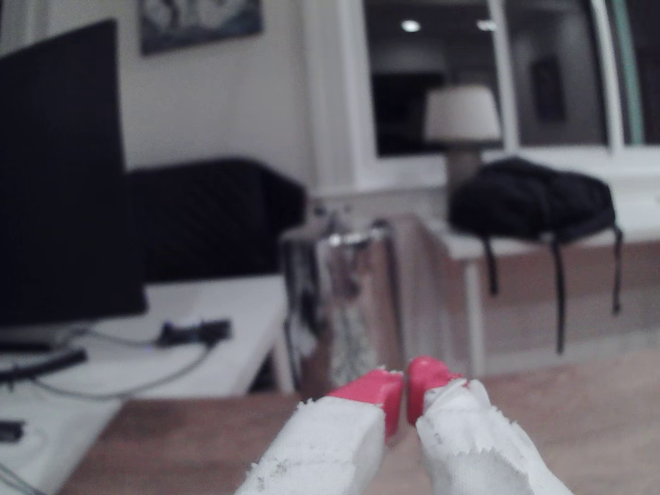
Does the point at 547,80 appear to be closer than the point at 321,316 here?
No

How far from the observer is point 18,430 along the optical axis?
1.551ft

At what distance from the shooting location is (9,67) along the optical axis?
0.543 m

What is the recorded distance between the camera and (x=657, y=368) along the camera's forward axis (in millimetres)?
486

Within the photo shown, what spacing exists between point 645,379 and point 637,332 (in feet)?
4.008

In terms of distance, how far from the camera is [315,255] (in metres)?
0.335

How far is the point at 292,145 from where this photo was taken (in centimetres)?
153.0

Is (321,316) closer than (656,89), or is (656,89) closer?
(321,316)

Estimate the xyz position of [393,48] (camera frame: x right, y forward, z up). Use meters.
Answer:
(0.171, 1.474, 0.552)

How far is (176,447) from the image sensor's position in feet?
1.511

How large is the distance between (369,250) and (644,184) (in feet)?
4.287

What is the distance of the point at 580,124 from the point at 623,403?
127.1cm

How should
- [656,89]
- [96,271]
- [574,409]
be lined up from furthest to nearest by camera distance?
[656,89], [96,271], [574,409]

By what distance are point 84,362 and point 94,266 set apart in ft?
0.517

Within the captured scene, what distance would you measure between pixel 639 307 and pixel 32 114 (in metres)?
1.625

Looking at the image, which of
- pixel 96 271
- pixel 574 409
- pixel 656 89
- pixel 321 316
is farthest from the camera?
pixel 656 89

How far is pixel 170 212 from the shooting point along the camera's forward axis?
3.438 feet

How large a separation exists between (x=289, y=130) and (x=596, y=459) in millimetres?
1293

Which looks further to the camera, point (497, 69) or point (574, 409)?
point (497, 69)

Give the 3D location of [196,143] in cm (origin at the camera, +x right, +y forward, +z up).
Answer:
(-37.9, 154.6, 29.6)

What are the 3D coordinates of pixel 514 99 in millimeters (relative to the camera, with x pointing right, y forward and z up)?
(522, 1494, 427)

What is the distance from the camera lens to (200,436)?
479 millimetres

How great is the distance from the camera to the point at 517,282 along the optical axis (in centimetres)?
145.4
